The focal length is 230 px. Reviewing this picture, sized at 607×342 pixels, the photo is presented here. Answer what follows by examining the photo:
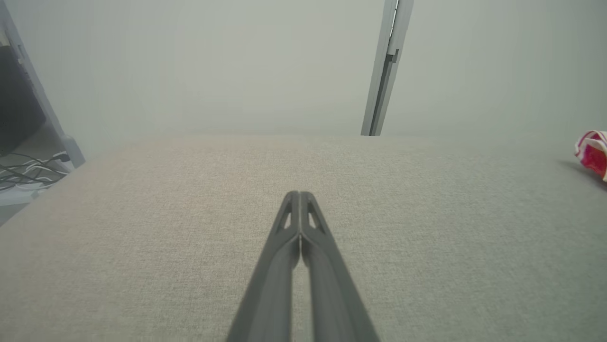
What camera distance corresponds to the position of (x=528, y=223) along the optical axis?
25.4 cm

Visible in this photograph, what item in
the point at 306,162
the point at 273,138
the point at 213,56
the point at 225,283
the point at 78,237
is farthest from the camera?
the point at 213,56

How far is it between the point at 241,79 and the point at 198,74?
0.11 meters

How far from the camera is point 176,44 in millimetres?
564

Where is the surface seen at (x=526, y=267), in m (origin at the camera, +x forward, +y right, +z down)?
(0.205, 0.207, 0.079)

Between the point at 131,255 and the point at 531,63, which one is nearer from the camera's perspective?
the point at 131,255

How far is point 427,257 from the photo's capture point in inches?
8.11

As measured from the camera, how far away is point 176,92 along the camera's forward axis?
24.76 inches

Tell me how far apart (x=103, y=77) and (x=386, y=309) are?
81.3 centimetres

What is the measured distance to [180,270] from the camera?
19.1cm

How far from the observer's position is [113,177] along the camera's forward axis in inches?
11.96

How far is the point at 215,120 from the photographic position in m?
0.68

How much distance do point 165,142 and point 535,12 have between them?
3.126 feet

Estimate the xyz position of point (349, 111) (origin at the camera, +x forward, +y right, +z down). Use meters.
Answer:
(0.696, 0.139, -0.210)

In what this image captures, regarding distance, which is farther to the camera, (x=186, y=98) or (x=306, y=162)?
(x=186, y=98)

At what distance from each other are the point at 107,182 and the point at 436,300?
38.9 cm

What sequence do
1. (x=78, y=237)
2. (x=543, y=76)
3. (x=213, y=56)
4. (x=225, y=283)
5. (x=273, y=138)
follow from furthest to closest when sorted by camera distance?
1. (x=543, y=76)
2. (x=213, y=56)
3. (x=273, y=138)
4. (x=78, y=237)
5. (x=225, y=283)

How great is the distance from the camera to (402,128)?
738 millimetres

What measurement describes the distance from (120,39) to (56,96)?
0.874ft

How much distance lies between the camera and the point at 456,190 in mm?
293

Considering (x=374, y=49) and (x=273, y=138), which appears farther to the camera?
(x=374, y=49)

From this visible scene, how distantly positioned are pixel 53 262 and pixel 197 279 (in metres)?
0.14

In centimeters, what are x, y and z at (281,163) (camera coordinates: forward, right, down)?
(33.2, -3.2, -2.7)
